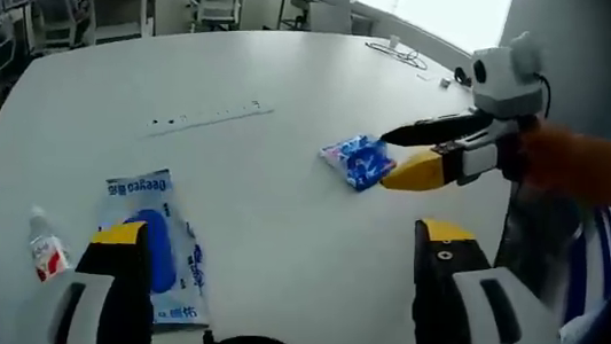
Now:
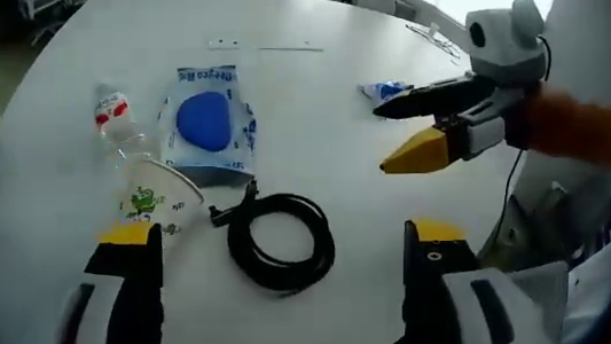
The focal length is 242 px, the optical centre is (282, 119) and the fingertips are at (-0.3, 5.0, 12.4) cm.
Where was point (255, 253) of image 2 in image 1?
out of view
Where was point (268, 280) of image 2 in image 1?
out of view
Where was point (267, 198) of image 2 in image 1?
[228, 340]
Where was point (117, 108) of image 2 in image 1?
[50, 261]
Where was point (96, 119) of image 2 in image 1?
[36, 270]
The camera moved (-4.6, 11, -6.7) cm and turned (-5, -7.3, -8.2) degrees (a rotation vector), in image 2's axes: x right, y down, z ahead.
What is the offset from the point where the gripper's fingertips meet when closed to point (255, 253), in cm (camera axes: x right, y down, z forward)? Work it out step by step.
Match in image 1: out of view, so can't triangulate
Depth by eye ≈ 20.0 cm
Right of the camera ≈ -2.5 cm
Down from the camera ≈ 12.5 cm
Offset = (right, down, depth) - fingertips = (-2.5, 12.5, 20.0) - (-0.3, 5.0, 12.4) = (-2.2, 7.5, 7.6) cm
Between the fingers? no
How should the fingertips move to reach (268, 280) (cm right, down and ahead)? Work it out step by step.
Match in image 1: out of view, so can't triangulate
Depth by eye ≈ 18.3 cm
Right of the camera ≈ -1.3 cm
Down from the camera ≈ 14.5 cm
Offset = (right, down, depth) - fingertips = (-1.3, 14.5, 18.3) - (-0.3, 5.0, 12.4) = (-1.0, 9.5, 5.9) cm
Between the fingers? no
